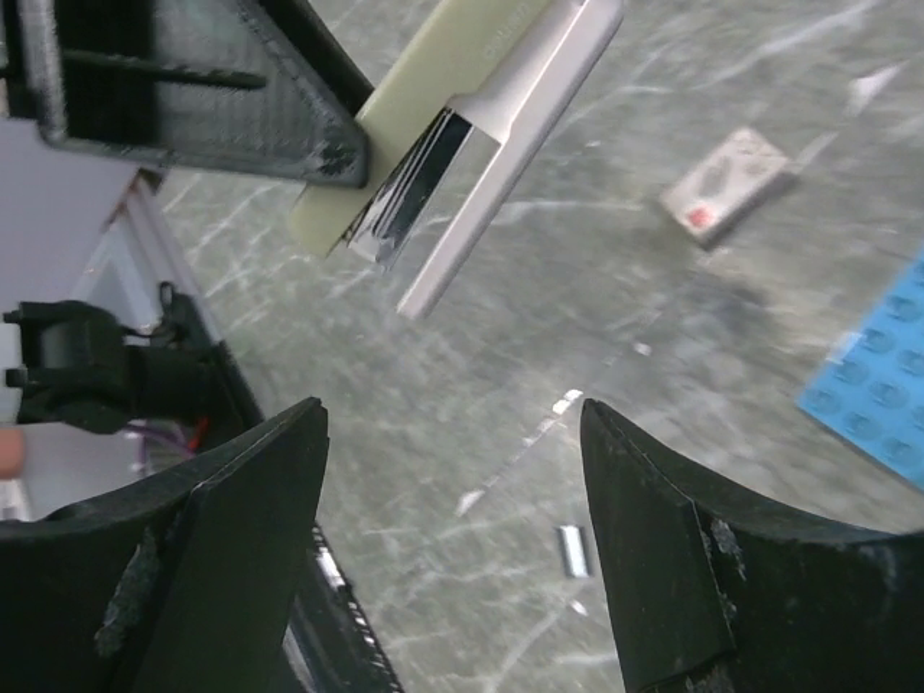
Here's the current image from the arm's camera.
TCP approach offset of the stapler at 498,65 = 6 centimetres
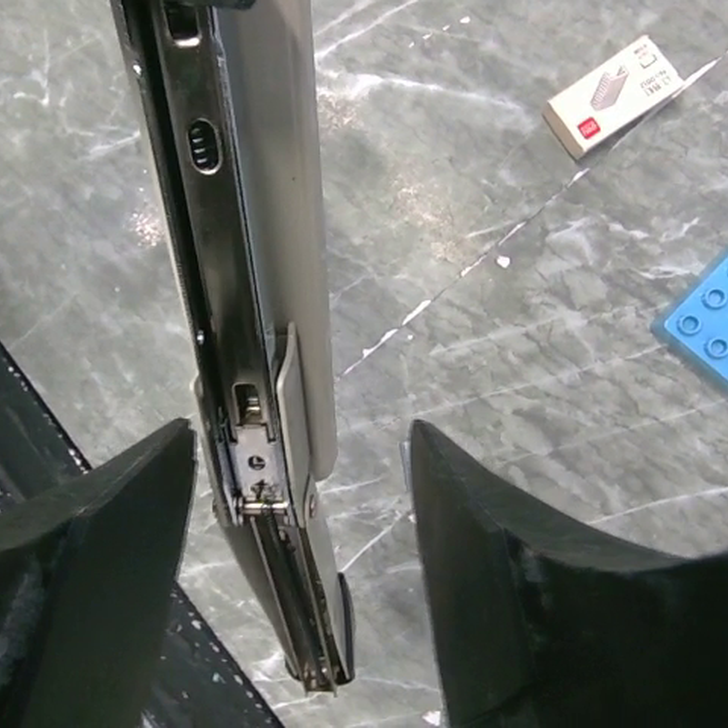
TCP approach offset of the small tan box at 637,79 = 20 centimetres
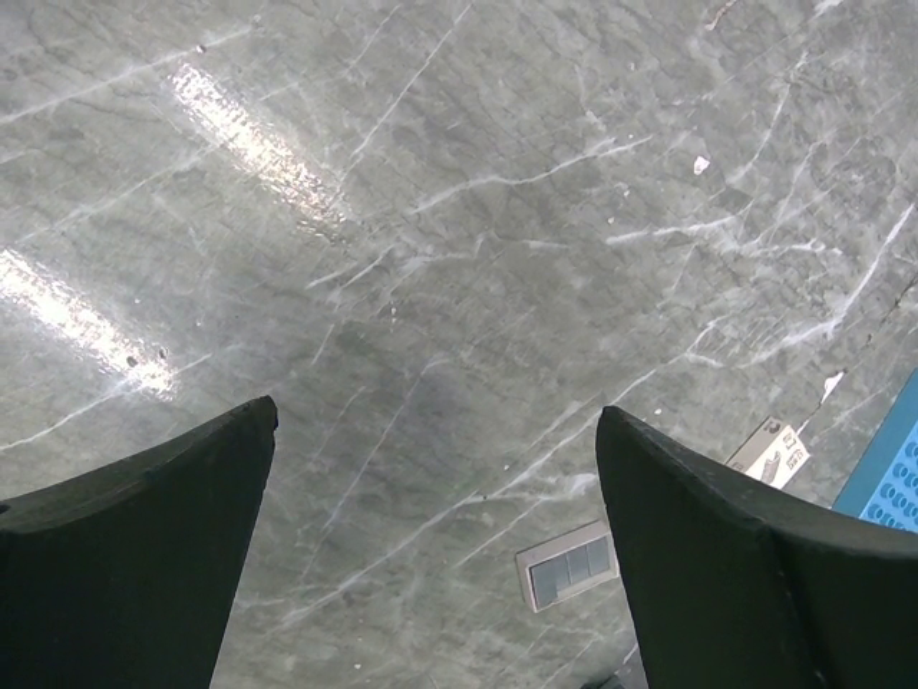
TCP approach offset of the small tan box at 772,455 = 8 centimetres
